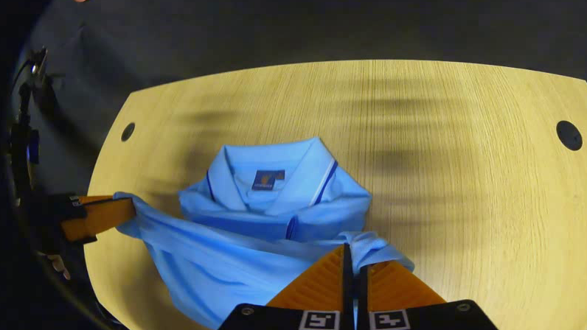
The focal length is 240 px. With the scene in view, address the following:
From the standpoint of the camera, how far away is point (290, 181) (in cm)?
27.7

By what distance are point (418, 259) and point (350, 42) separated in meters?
0.33

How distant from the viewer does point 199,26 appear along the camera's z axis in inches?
11.24

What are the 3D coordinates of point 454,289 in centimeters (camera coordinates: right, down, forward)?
(14.8, 15.2, 16.7)

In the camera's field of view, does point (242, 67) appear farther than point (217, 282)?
Yes

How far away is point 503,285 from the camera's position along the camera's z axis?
143 millimetres

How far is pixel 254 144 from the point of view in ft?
1.09

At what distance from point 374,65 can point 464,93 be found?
15.4cm

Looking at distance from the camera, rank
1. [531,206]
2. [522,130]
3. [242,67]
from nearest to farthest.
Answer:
[531,206] → [522,130] → [242,67]

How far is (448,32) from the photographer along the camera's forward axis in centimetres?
21.9

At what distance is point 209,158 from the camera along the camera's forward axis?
13.68 inches

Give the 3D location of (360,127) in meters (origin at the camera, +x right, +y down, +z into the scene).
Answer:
(0.086, -0.055, 0.290)

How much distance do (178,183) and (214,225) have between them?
0.399 feet

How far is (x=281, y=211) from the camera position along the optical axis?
264mm

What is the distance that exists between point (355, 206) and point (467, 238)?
12.8cm

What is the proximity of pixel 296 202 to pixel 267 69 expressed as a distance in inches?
11.47

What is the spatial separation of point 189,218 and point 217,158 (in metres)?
0.10

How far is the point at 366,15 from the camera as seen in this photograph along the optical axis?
233 millimetres

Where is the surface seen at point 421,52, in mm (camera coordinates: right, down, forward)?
(184, -192, 279)

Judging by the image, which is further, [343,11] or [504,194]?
[343,11]

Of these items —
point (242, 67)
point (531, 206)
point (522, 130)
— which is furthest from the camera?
point (242, 67)

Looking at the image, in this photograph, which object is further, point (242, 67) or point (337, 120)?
point (242, 67)

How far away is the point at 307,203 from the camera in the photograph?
257 mm
